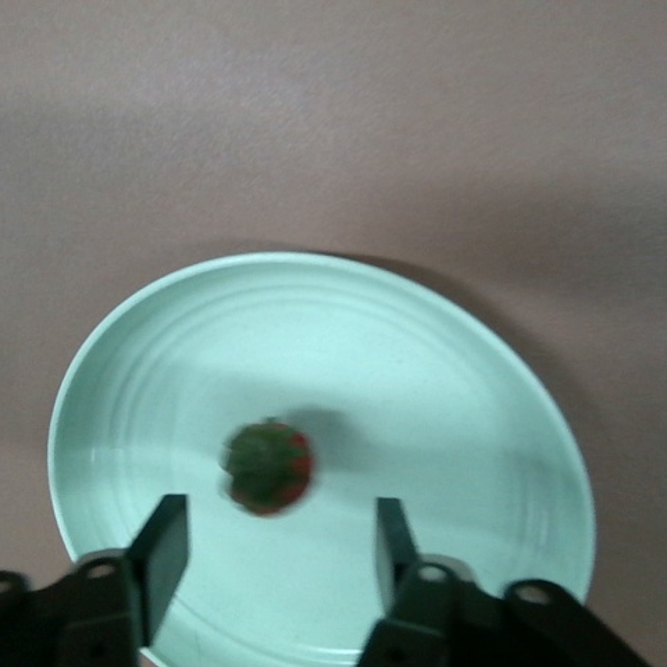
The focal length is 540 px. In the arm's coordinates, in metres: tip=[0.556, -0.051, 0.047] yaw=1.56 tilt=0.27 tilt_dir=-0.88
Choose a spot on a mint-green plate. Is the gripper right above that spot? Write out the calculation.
Mint-green plate: at (418, 410)
Spot straight below the gripper: (299, 499)
Offset right in the image: about 0.039 m
Offset up in the image: about 0.027 m
Image right, in the arm's axes = (cos(yaw), sin(yaw)) = (cos(1.56), sin(1.56)) = (0.011, 1.000)
Image up, in the arm's axes = (-sin(yaw), cos(yaw)) = (-1.000, 0.011)
Move = offset right * image right + offset up * image up = 0.039 * (0.011, 1.000) + 0.027 * (-1.000, 0.011) = (-0.027, 0.039) m
Goal = tip + move = (0.556, -0.051) + (-0.027, 0.039) = (0.529, -0.012) m
Distance to move = sqrt((-0.027)^2 + 0.039^2) = 0.047 m
Lined up (within 0.02 m)? 0.047 >= 0.02, so no
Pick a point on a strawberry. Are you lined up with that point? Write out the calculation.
Strawberry: at (268, 464)
Spot straight below the gripper: (299, 499)
Offset right in the image: about -0.010 m
Offset up in the image: about 0.014 m
Image right, in the arm's axes = (cos(yaw), sin(yaw)) = (cos(1.56), sin(1.56)) = (0.011, 1.000)
Image up, in the arm's axes = (-sin(yaw), cos(yaw)) = (-1.000, 0.011)
Move = offset right * image right + offset up * image up = -0.010 * (0.011, 1.000) + 0.014 * (-1.000, 0.011) = (-0.014, -0.010) m
Goal = tip + move = (0.556, -0.051) + (-0.014, -0.010) = (0.542, -0.061) m
Distance to move = sqrt((-0.014)^2 + (-0.010)^2) = 0.017 m
Lined up (within 0.02 m)? 0.017 < 0.02, so yes
